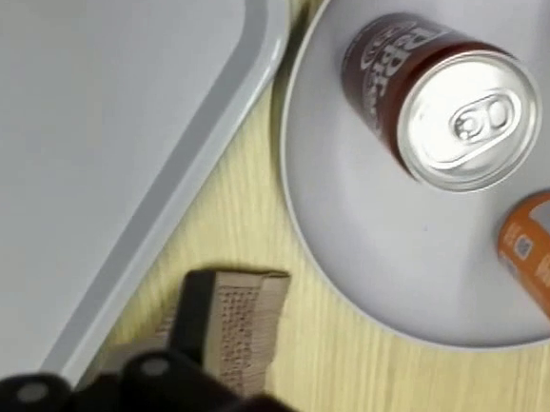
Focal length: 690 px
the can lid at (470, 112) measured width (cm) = 5.4
